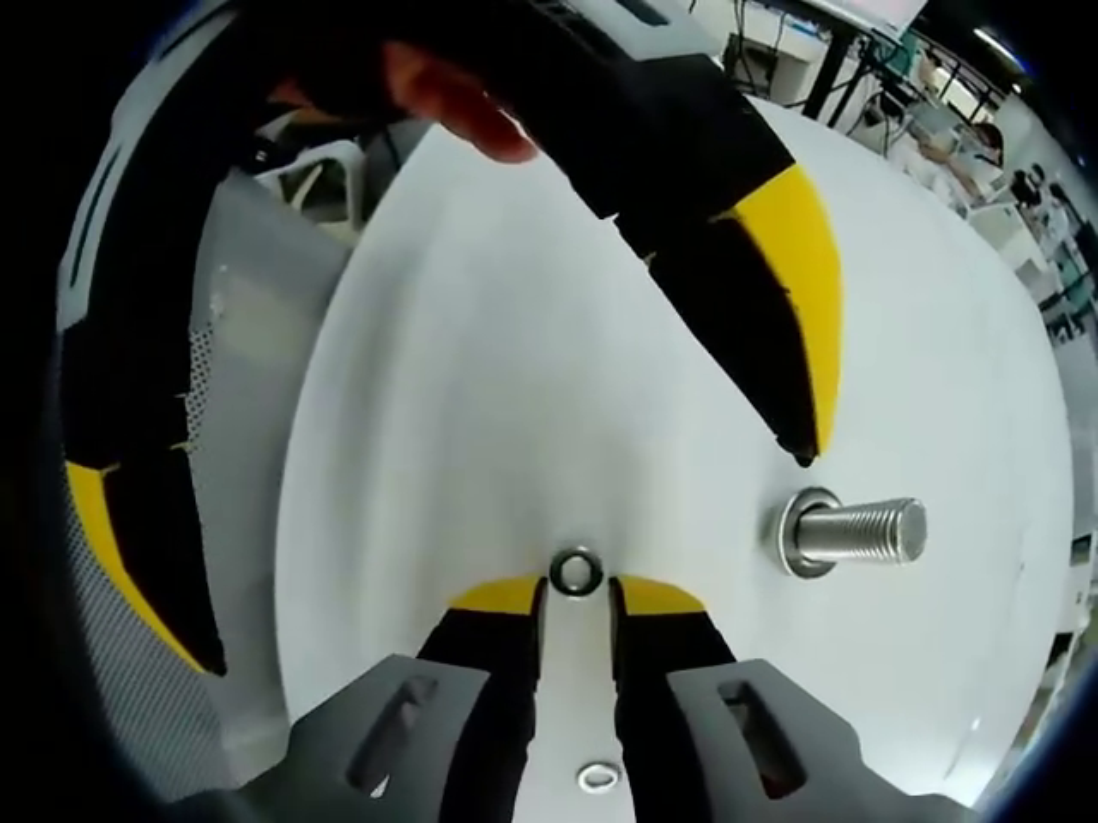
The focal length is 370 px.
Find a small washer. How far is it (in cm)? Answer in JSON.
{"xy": [577, 552], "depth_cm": 12.6}
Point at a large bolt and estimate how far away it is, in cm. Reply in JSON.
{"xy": [826, 532], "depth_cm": 9.3}
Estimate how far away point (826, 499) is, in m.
0.112
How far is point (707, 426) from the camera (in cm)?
13.8
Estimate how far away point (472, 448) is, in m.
0.137
